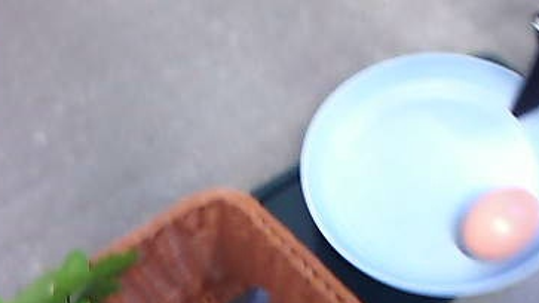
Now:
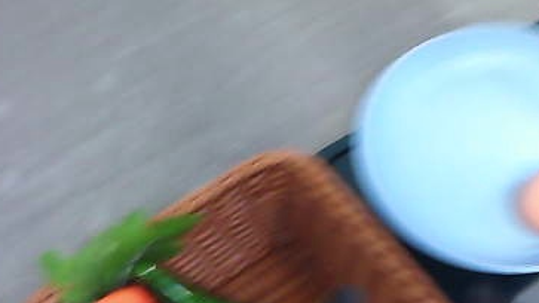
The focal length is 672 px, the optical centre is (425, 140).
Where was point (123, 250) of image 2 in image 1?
[61, 291]
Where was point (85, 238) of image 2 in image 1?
[21, 288]
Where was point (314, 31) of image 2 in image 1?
[243, 83]
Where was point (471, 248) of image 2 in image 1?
[395, 272]
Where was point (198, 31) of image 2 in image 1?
[130, 88]
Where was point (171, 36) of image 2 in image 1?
[104, 93]
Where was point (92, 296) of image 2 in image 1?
out of view
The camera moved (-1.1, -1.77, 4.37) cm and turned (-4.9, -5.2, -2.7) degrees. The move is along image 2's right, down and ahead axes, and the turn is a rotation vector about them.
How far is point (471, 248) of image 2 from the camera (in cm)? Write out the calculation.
Match in image 1: (395, 272)
Lens distortion: small
Corrected for the turn = (395, 272) rotated by (4.9, 5.2, 2.7) degrees = (451, 213)
Parallax in y = 213 − 248 = -35 px
Pixels from centre = 213 − 140 = 73 px
Depth = (focal length × move down − pixels from centre × move ahead) / parallax = (672 × (-1.77) − 73 × 4.37) / (-35) = (-1189.44 − 319.01) / (-35) = -1508.45 / (-35) = 43.1 cm
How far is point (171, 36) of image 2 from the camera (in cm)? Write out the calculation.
Match in image 1: (104, 93)
Lens distortion: small
Corrected for the turn = (104, 93) rotated by (4.9, 5.2, 2.7) degrees = (177, 24)
Parallax in y = 24 − 36 = -12 px
Pixels from centre = 24 − 140 = -116 px
Depth = (focal length × move down − pixels from centre × move ahead) / parallax = (672 × (-1.77) − (-116) × 4.37) / (-12) = (-1189.44 − (-506.92)) / (-12) = -682.52 / (-12) = 56.9 cm
